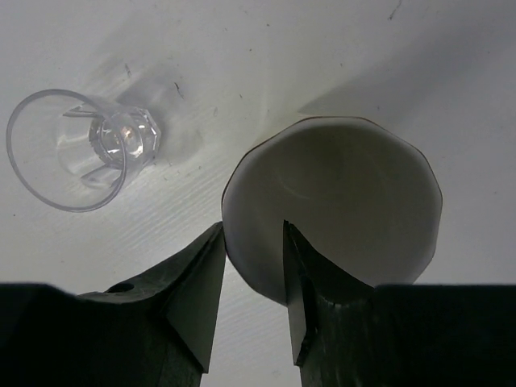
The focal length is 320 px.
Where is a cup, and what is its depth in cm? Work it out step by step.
Pixel: (77, 147)
Opposite edges: (7, 134), (141, 169)
Apparent span = √((141 - 7)² + (169 - 134)²) = 138 px
True span ≈ 10.5 cm
Distance from the camera = focal length · true span / apparent span = 320 · 10.5 / 138 = 24.3 cm
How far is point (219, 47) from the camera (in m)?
0.210
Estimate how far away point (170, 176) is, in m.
0.238
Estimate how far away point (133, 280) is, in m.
0.082
